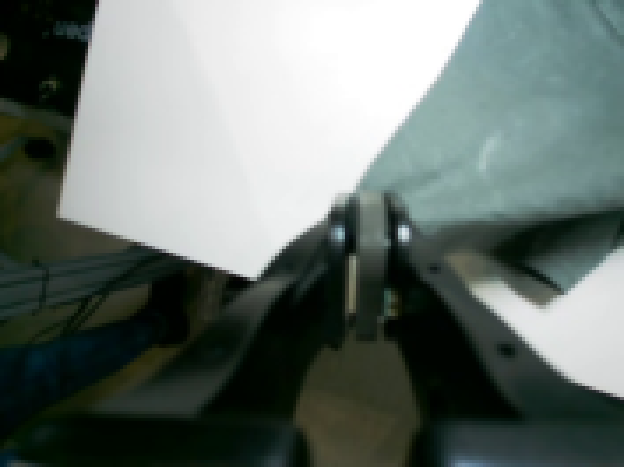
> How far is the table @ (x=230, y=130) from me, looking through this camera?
9.2 inches
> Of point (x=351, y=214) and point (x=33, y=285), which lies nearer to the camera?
point (x=351, y=214)
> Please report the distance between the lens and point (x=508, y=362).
2.2 inches
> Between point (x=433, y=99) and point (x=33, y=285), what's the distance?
23.8 inches
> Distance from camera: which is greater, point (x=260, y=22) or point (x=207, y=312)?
point (x=207, y=312)
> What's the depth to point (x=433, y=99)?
6.8 inches
